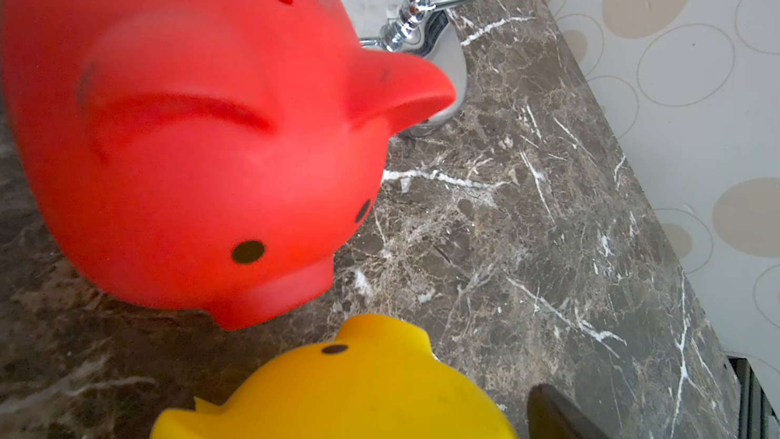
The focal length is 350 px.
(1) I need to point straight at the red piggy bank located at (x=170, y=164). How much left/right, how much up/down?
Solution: 3.5 cm left; 6.4 cm up
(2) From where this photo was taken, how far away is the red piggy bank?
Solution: 6.7 cm
